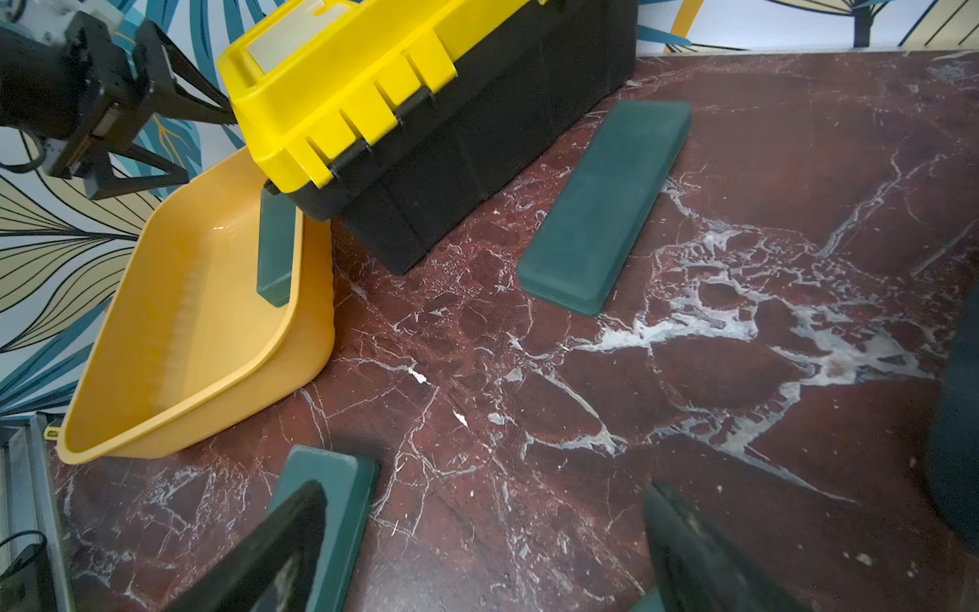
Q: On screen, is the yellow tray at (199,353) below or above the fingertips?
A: The yellow tray at (199,353) appears above the fingertips in the image.
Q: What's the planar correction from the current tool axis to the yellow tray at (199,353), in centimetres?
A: Move the gripper 32.6 cm left and 13.8 cm down.
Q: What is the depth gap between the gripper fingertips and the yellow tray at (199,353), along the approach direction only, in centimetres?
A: Around 26.3 cm to go.
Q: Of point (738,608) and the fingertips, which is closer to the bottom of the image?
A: Point (738,608) is nearer the bottom of the image than the fingertips.
